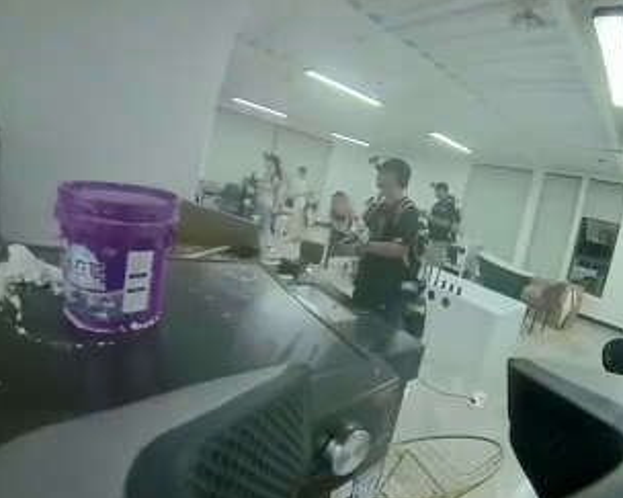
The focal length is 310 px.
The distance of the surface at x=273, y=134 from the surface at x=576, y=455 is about 15.8 feet.
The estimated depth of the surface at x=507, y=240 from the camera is 12.0 feet.
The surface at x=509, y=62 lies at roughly 6.8 feet from the camera.
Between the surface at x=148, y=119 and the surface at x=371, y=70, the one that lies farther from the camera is the surface at x=371, y=70.
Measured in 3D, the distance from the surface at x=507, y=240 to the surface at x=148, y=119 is 13.6 feet.
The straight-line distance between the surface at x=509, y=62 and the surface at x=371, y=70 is 5.4 feet.
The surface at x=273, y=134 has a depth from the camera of 14.8 feet.
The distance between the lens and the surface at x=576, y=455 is 0.2 feet.
